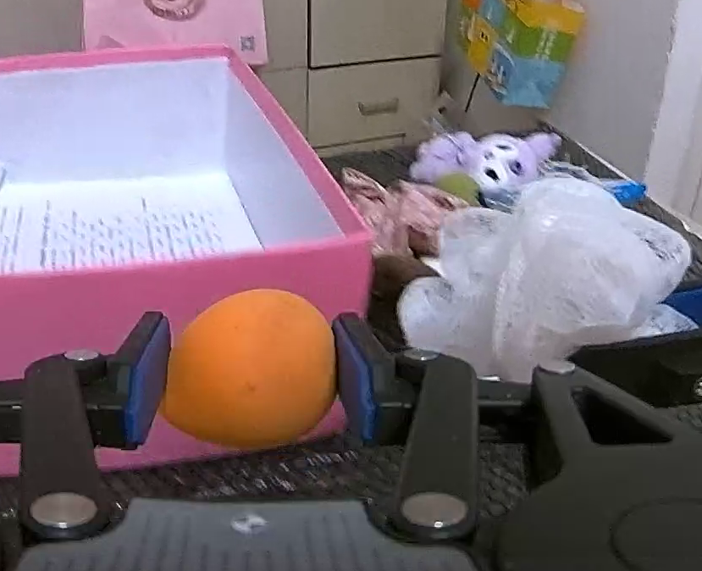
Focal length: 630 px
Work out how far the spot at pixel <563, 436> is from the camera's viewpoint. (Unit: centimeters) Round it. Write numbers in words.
Eight centimetres
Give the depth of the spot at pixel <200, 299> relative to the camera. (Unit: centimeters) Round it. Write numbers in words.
Twenty-two centimetres
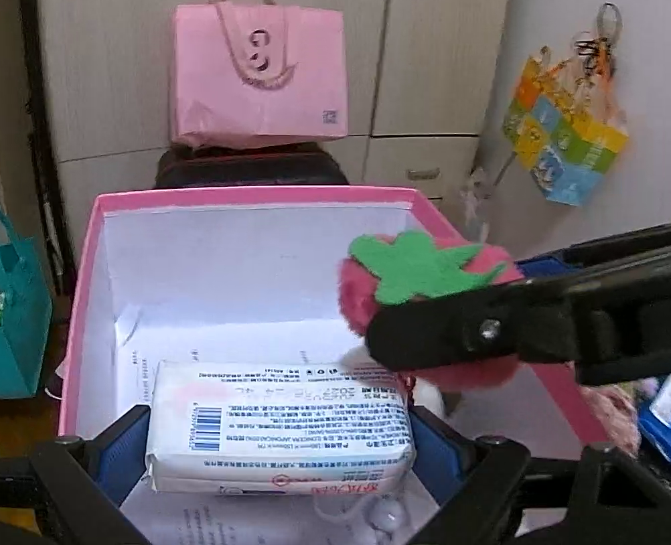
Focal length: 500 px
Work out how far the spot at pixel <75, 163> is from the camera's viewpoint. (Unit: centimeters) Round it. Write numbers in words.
Eighty-nine centimetres
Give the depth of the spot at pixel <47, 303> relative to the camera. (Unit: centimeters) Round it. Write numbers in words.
Ninety-five centimetres
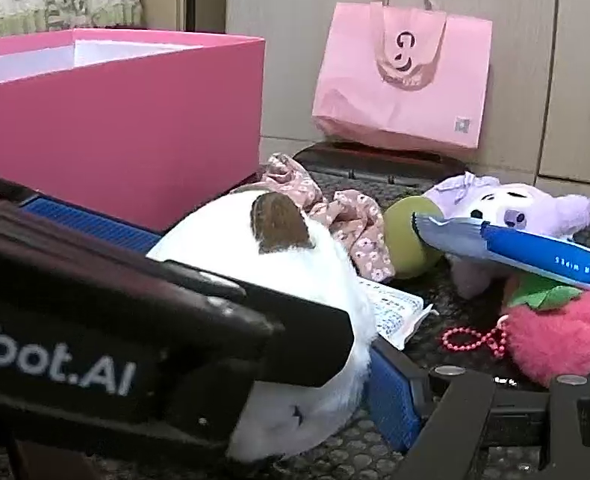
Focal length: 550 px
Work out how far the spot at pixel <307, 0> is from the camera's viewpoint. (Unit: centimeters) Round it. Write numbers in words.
One hundred eight centimetres
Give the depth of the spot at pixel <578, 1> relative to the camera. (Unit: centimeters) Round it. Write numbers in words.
Ninety-four centimetres
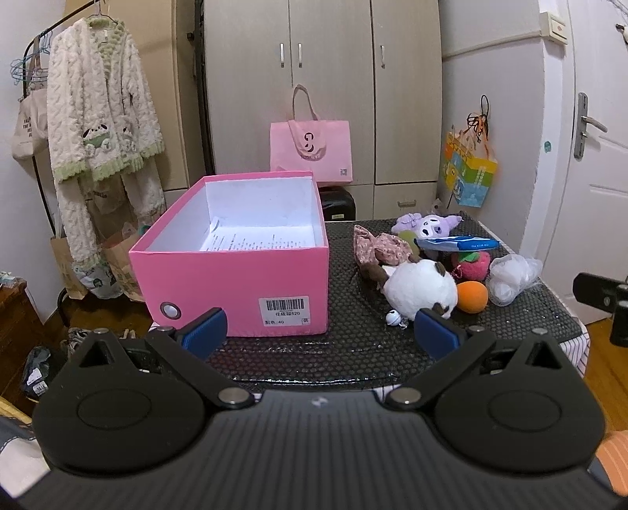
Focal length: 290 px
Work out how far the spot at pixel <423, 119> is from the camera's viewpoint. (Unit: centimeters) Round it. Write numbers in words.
One hundred twenty centimetres
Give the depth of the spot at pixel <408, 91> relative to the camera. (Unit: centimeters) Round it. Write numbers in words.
One hundred fourteen centimetres
